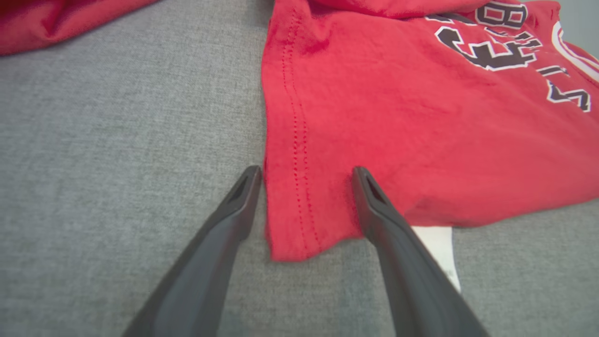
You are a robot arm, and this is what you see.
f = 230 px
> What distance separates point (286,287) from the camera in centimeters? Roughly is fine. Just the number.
9
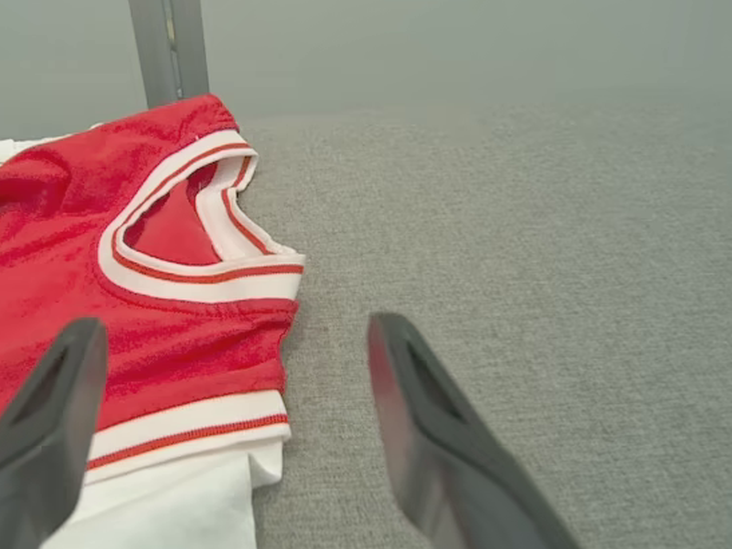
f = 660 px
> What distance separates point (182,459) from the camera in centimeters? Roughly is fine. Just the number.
20
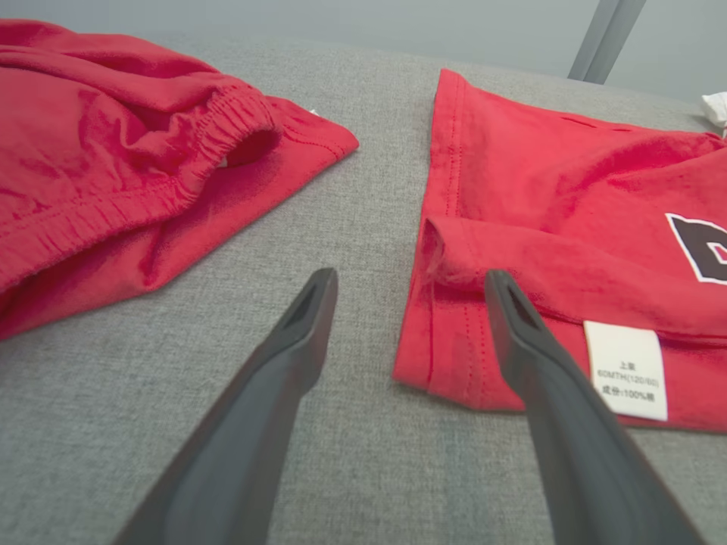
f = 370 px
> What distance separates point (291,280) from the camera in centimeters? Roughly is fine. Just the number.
15
